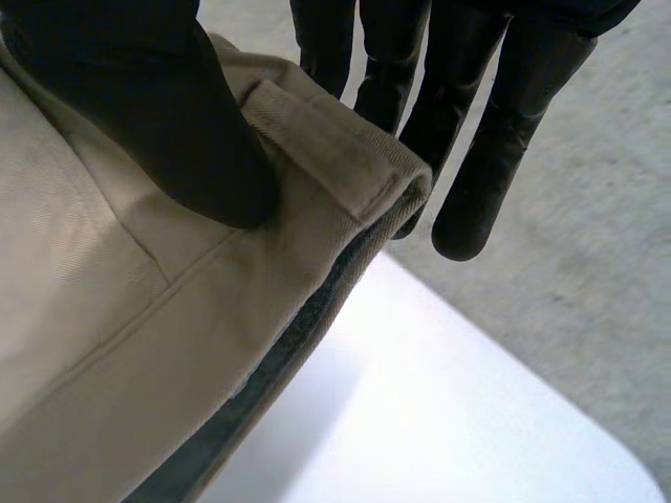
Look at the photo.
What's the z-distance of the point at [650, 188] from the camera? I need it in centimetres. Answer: 50.4 cm.
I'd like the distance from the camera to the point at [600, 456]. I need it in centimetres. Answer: 53.4 cm.
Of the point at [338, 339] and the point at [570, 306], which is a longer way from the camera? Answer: The point at [570, 306].
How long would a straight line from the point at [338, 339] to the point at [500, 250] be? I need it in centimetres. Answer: 27.8 cm.
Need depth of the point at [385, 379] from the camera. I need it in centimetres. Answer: 47.0 cm.
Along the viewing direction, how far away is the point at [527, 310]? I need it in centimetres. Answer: 59.2 cm.
